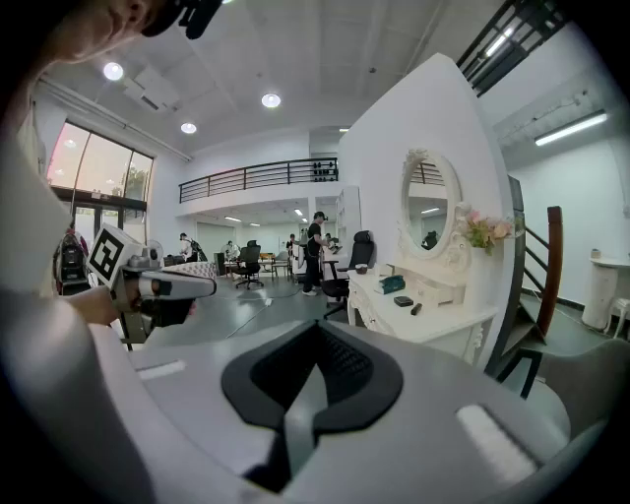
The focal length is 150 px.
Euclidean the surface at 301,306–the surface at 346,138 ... 11.3 feet
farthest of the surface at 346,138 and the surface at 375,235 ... the surface at 346,138
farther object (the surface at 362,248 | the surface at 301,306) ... the surface at 301,306
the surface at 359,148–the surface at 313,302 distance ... 8.5 feet
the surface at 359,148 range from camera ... 6.4 feet
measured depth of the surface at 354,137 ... 7.0 feet
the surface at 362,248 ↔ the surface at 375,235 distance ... 0.9 feet
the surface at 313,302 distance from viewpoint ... 8.0 feet
